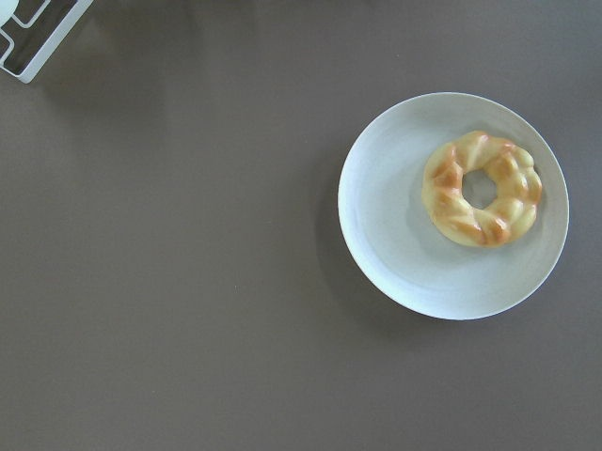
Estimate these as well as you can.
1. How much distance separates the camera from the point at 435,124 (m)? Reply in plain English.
The point at 435,124 lies at roughly 0.395 metres from the camera.
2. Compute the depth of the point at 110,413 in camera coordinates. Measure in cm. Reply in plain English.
From the viewpoint of this photo, the point at 110,413 is 37.3 centimetres away.
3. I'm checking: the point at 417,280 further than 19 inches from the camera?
nope
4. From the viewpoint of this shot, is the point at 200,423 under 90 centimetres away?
yep
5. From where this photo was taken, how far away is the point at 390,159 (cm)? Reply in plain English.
The point at 390,159 sits 39.4 centimetres from the camera.
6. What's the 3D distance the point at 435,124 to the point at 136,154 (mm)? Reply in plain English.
The estimated distance from the point at 136,154 to the point at 435,124 is 273 millimetres.
